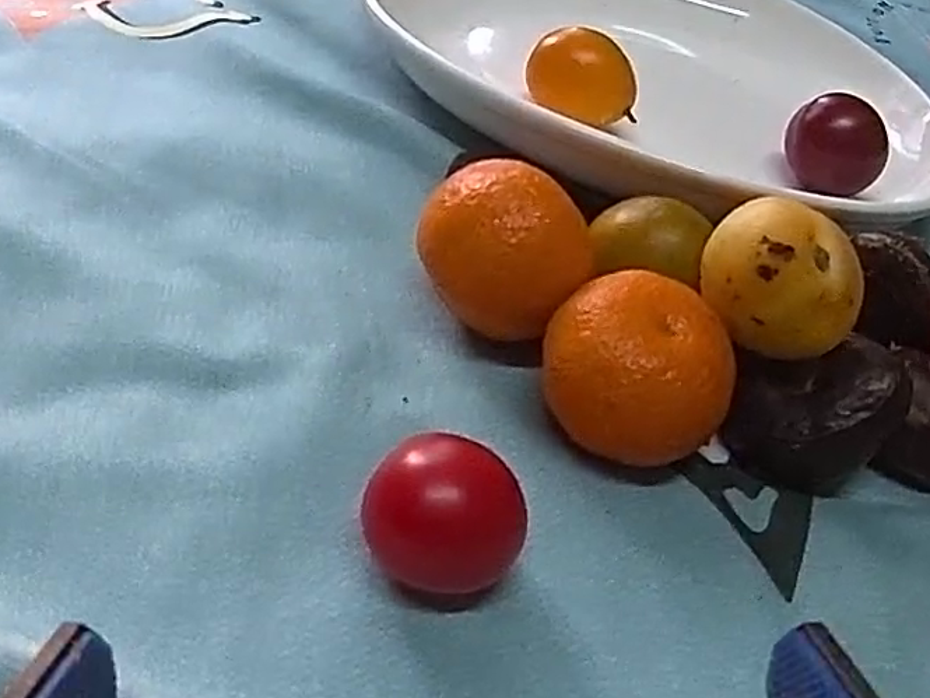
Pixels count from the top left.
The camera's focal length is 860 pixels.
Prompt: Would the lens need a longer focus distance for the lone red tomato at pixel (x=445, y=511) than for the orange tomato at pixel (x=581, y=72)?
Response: No

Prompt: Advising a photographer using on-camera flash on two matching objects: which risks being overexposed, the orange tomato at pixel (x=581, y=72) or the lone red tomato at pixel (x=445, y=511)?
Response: The lone red tomato

